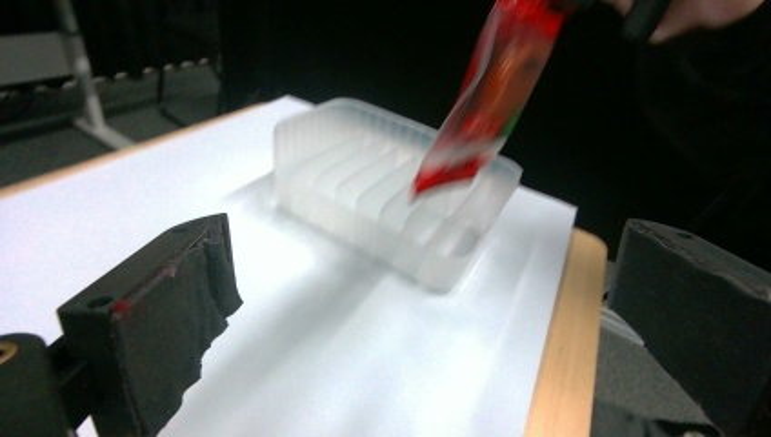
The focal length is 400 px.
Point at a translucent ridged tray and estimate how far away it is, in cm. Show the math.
Pixel: (350, 148)
Opposite edges: (281, 122), (486, 232)
Span in pixels = √((486 − 281)² + (232 − 122)²) = 233 px
Physical span ≈ 23.5 cm
Distance from the camera = focal length × physical span / span in pixels = 400 × 23.5 / 233 = 40.3 cm
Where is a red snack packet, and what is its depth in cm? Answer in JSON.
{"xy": [522, 22], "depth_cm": 18.2}
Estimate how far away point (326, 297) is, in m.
0.346
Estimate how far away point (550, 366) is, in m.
0.350
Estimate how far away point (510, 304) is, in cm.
37.7
